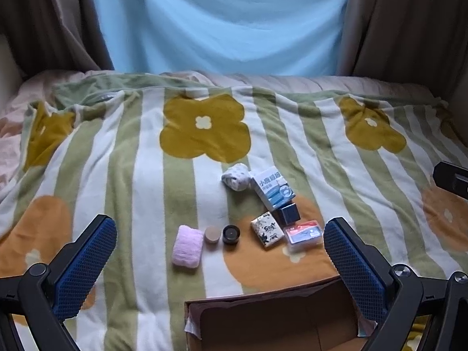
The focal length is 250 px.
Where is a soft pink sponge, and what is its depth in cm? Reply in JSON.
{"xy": [188, 251], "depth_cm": 43.8}
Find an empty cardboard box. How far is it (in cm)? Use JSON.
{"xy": [272, 339], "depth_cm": 32.9}
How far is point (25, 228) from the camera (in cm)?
39.2
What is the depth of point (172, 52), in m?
0.940
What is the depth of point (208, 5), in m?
0.819
